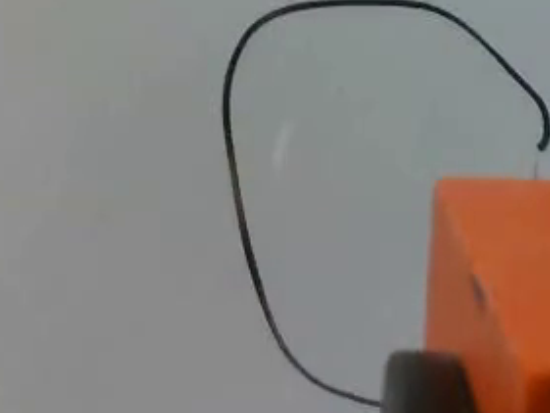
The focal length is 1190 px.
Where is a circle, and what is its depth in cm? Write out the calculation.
Location: (370, 186)
Endpoints: (270, 293), (445, 28)
Size in pixels = √((445 − 270)² + (293 − 28)²) = 318 px
Physical size ≈ 8.7 cm
Depth = focal length × physical size ÷ size in pixels = 1190 × 8.7 ÷ 318 = 32.6 cm
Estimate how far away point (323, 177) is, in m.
0.314
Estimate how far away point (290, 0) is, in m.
0.323
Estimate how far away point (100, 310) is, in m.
0.299
